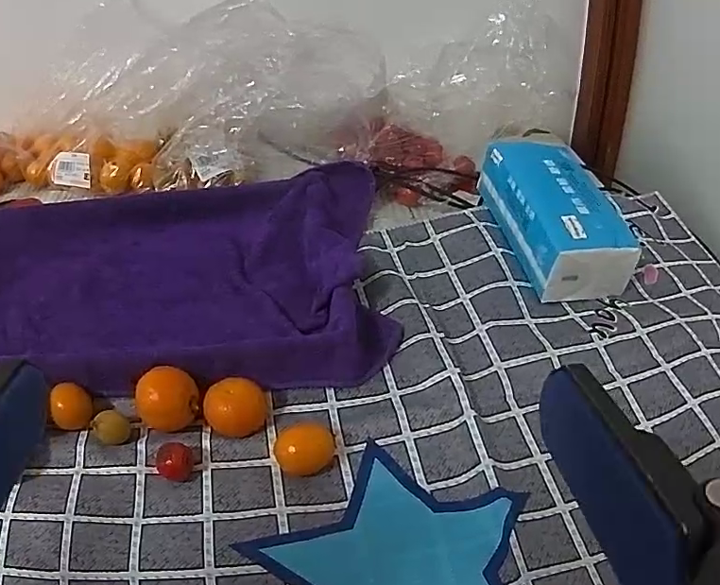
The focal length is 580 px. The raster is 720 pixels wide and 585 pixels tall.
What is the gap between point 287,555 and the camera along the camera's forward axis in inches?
11.78

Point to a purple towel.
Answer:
(151, 280)

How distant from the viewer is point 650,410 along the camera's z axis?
0.37m

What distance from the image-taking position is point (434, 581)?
292mm

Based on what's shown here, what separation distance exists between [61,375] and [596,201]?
0.44 m

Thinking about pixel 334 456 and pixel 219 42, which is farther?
pixel 219 42

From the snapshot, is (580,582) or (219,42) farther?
(219,42)

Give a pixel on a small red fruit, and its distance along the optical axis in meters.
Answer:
(173, 462), 0.329 meters

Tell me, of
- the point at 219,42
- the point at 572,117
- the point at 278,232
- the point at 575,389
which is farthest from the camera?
the point at 572,117

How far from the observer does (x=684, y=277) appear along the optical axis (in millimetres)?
489

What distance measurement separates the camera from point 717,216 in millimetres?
542

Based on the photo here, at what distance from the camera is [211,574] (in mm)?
287

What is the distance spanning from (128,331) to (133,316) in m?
0.02

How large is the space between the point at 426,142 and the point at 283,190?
171 mm

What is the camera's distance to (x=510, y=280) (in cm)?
46.4

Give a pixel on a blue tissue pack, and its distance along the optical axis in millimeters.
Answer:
[562, 232], 430 millimeters

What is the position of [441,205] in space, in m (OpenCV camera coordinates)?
(0.081, -0.084, 0.567)

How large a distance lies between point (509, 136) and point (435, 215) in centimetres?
17.3

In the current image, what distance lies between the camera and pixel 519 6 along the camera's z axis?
55.8 cm

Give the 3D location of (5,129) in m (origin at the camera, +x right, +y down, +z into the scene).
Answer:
(-0.447, -0.194, 0.616)
